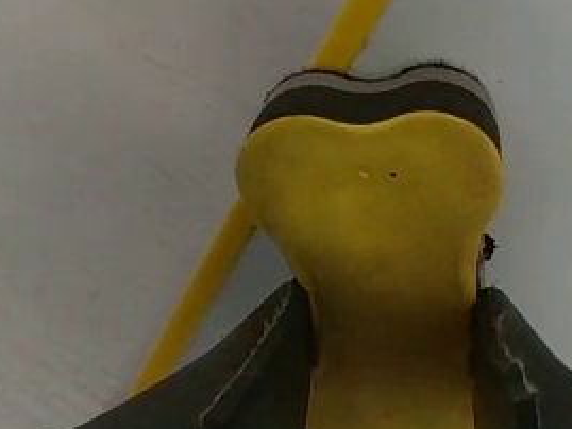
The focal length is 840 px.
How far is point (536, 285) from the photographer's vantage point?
0.151m

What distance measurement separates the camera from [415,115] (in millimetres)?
120

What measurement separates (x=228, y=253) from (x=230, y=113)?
0.090 meters

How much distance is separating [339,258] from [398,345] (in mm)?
21

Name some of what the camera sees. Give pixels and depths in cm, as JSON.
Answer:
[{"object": "yellow bone-shaped eraser", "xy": [375, 266], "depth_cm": 13.4}]

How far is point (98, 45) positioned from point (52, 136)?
0.095ft

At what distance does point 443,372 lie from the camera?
14.4cm

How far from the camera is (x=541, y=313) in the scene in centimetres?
15.4

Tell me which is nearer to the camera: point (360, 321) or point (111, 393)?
point (360, 321)

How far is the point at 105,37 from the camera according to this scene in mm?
249

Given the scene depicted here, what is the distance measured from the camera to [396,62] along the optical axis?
0.133m

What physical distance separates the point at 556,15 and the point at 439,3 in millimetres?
18

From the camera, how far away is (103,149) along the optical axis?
24.9 cm

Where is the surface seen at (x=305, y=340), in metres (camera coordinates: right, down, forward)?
(0.003, 0.020, 0.135)

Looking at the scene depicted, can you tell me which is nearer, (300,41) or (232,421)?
(232,421)

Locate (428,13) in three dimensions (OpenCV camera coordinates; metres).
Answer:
(0.022, -0.031, 0.127)

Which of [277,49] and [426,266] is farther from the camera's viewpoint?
[277,49]

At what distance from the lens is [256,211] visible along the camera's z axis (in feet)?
0.436
